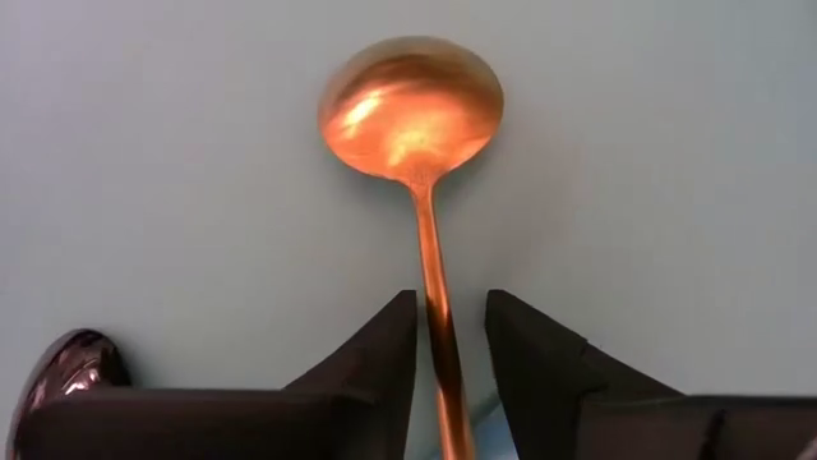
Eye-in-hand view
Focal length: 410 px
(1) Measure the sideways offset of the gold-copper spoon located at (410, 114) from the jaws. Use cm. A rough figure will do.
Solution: Left by 1 cm
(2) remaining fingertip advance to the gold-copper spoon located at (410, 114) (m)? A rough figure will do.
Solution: 0.01 m
